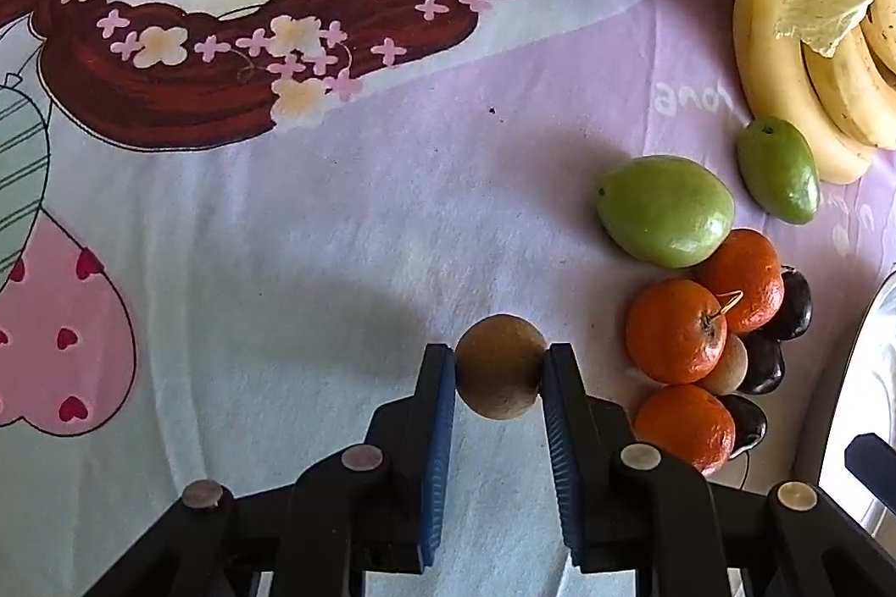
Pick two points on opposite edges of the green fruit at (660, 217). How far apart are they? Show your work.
True size ≈ 3.7 cm
Opposite edges: (647, 261), (680, 157)
Apparent size = sqrt((680 - 647)^2 + (261 - 157)^2) = 109 px
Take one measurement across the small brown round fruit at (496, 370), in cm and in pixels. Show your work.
True size ≈ 2.6 cm
Opposite edges: (487, 417), (508, 315)
Apparent size = sqrt((508 - 487)^2 + (417 - 315)^2) = 104 px
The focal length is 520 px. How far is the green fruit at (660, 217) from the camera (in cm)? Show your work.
Distance = focal length * true size / apparent size = 520 * 3.7 / 109 = 17.7 cm
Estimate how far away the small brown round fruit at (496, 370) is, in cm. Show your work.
Distance = focal length * true size / apparent size = 520 * 2.6 / 104 = 13.0 cm
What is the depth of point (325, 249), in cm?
14.0
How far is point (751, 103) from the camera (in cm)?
23.3
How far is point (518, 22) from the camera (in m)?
0.181
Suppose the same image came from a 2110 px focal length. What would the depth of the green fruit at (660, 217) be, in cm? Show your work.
Distance = focal length * true size / apparent size = 2110 * 3.7 / 109 = 71.6 cm
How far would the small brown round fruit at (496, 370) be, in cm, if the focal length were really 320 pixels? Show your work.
Distance = focal length * true size / apparent size = 320 * 2.6 / 104 = 8.0 cm
